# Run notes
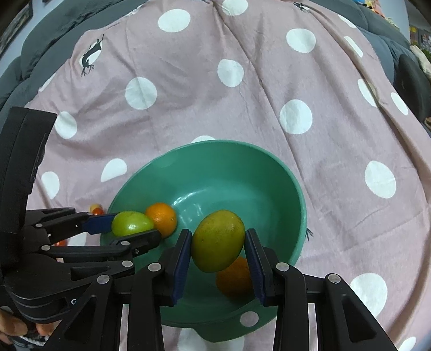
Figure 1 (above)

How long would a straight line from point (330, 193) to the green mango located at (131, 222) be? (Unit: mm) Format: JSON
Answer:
{"estimate_mm": 271}
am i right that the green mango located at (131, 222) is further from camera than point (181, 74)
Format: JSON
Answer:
{"estimate": false}
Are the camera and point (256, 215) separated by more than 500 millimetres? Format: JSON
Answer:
{"estimate": false}
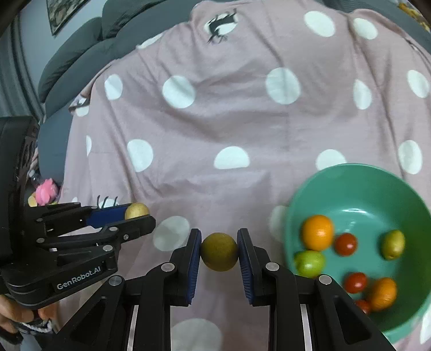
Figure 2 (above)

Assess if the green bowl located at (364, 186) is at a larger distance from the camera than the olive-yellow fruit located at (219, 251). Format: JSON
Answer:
{"estimate": true}
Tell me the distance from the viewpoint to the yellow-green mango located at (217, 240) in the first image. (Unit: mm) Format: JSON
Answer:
{"estimate_mm": 104}
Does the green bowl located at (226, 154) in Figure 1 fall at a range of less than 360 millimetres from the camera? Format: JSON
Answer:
{"estimate": true}
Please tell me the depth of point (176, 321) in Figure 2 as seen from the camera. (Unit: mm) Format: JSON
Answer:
{"estimate_mm": 156}
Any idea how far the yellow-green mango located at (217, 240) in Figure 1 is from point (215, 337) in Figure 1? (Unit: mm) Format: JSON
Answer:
{"estimate_mm": 68}
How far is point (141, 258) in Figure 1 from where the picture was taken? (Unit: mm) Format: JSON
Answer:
{"estimate_mm": 175}
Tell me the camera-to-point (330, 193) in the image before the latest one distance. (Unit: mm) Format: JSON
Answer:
{"estimate_mm": 231}
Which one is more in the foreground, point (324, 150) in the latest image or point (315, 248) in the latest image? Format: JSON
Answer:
{"estimate": "point (315, 248) in the latest image"}
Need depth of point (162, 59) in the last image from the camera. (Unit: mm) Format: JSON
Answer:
{"estimate_mm": 303}
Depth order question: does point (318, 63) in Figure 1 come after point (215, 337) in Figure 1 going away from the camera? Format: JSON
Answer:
{"estimate": true}
